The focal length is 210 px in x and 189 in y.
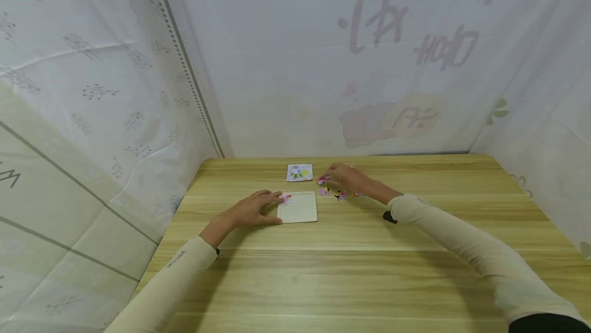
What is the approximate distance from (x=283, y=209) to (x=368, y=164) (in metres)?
0.331

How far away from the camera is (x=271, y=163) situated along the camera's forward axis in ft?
2.456

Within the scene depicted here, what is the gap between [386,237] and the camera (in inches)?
21.37

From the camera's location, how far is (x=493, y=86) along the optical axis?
57.3 centimetres

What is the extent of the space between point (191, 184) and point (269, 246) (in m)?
0.354

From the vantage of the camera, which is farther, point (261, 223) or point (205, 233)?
point (261, 223)

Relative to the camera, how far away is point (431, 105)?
621 mm

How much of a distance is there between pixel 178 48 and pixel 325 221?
1.913ft

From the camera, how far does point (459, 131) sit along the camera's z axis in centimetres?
68.4

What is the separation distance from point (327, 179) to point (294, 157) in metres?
0.171

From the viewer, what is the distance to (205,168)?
73.8cm

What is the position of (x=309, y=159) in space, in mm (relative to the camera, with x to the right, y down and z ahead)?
(29, -28, 757)

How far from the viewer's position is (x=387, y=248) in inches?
20.43

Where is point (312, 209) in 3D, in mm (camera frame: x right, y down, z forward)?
(30, 134, 609)

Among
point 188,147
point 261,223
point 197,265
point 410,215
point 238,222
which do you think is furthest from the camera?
point 188,147

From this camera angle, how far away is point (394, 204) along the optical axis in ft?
1.538

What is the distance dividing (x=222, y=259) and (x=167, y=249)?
0.512 feet

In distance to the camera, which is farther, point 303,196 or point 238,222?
point 303,196

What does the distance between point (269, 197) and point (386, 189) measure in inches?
12.08

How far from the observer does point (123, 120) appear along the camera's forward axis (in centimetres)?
45.7

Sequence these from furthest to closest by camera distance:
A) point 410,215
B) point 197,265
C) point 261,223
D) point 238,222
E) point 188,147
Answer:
point 188,147
point 261,223
point 238,222
point 410,215
point 197,265

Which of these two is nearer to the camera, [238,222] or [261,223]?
[238,222]

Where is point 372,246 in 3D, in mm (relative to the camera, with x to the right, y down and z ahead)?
(172, 217, 523)
